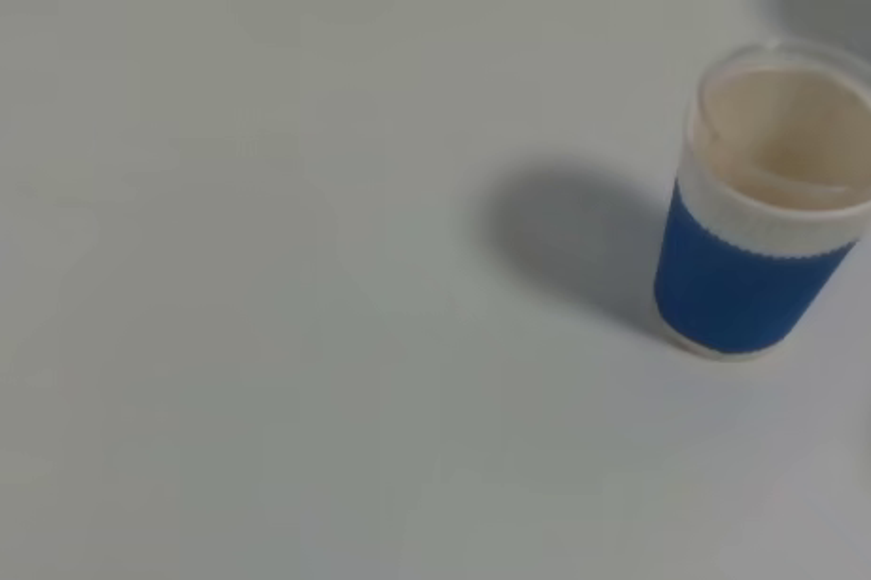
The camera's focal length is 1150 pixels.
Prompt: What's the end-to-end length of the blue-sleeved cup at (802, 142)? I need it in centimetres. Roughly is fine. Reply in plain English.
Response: That's around 11 cm.

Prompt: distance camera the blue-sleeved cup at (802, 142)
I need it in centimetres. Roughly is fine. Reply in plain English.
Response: Somewhere near 38 cm.

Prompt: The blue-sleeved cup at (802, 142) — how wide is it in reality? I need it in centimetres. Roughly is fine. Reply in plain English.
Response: Approximately 6 cm.

